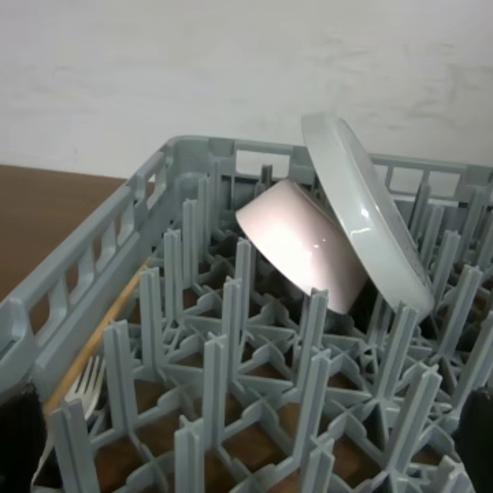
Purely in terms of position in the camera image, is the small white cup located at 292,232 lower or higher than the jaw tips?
Higher
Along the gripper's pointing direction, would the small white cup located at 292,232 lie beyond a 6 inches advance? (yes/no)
Yes
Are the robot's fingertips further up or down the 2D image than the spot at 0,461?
Up
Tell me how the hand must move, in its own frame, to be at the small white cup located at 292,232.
Right: 2.7 centimeters, down: 5.4 centimeters, forward: 22.7 centimeters
